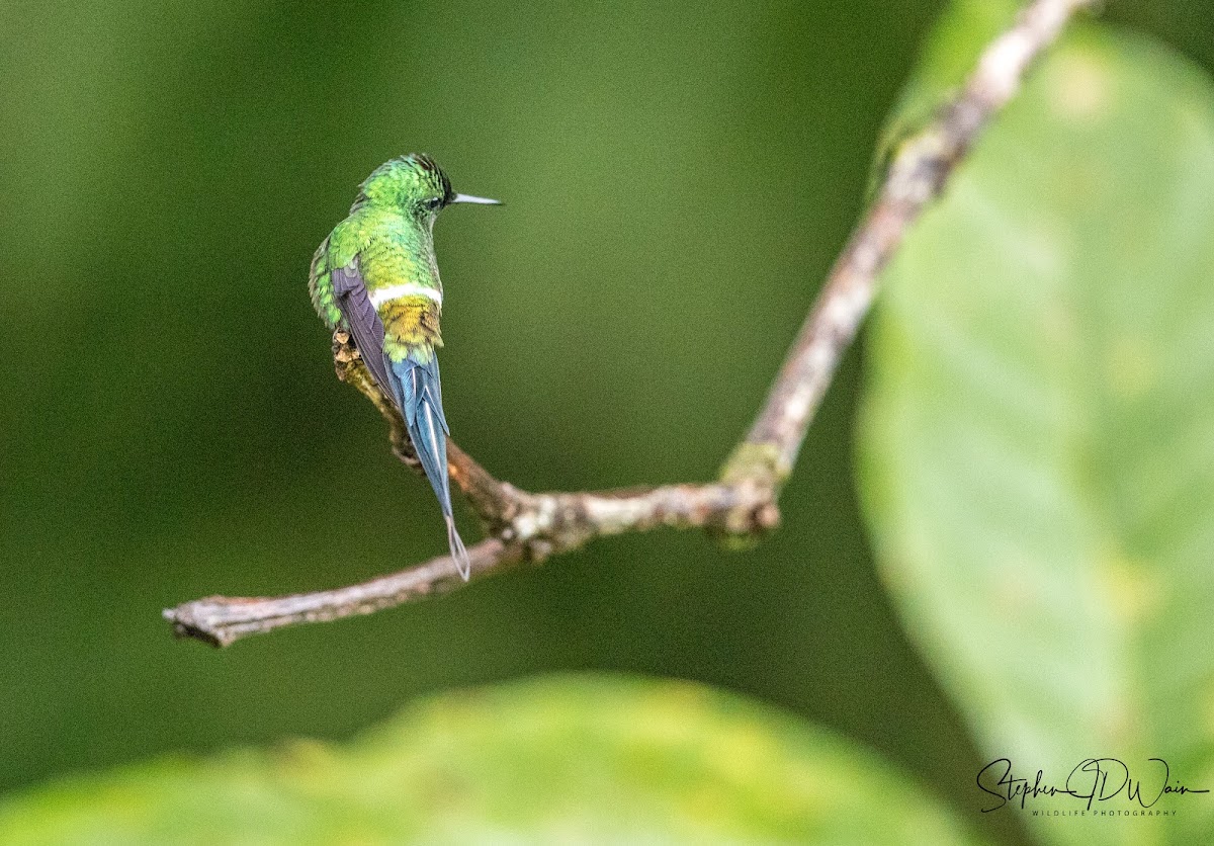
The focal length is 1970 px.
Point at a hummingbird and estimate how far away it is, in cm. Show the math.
Location: (396, 303)
Opposite edges: (377, 168), (465, 579)
Size in the image = sqrt((465 - 377)^2 + (579 - 168)^2) = 420 px
Physical size: about 8.2 cm
Depth = focal length * physical size / size in the image = 1970 * 8.2 / 420 = 38.5 cm
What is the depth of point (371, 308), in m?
0.375
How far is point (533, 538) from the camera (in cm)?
40.6
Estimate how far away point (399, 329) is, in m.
0.371
